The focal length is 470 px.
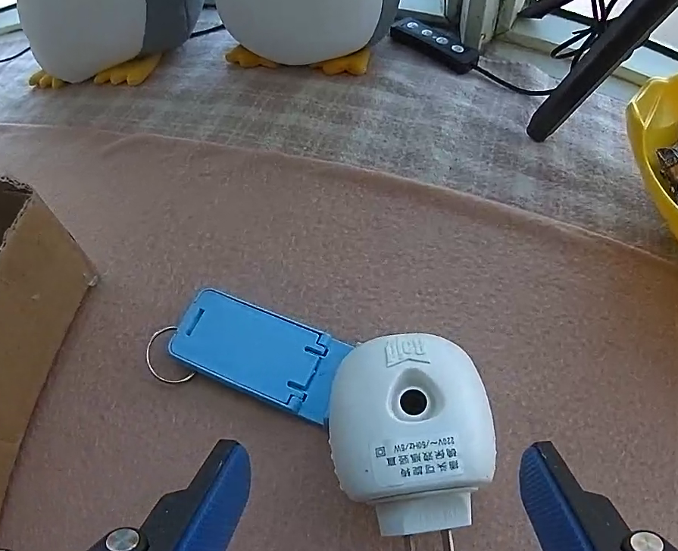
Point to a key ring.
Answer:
[170,356]

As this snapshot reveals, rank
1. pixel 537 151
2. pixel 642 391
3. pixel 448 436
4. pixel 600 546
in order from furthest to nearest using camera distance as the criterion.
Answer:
pixel 537 151 > pixel 642 391 > pixel 448 436 > pixel 600 546

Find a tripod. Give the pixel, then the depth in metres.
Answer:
(630, 17), 0.184 metres

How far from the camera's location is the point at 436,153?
0.816 feet

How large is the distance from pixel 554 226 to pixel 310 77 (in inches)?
7.29

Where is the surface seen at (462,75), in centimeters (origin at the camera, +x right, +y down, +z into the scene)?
(8.1, -13.9, 29.1)

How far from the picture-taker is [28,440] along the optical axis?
17.6 centimetres

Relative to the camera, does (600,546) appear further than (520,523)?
No

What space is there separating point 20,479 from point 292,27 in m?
0.293

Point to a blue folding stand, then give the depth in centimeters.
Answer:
[253,352], 18.5 centimeters

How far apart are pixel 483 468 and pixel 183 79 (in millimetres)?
316

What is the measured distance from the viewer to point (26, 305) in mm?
168

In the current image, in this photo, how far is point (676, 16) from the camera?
10.19 inches

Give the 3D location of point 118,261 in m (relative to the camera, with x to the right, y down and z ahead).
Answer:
(-0.115, -0.010, 0.224)

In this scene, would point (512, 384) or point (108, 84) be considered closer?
point (512, 384)

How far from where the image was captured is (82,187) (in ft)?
0.843

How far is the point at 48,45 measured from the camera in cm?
29.7

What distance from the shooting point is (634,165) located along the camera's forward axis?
0.796 ft

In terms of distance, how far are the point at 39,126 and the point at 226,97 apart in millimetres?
164

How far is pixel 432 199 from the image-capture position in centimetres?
22.8
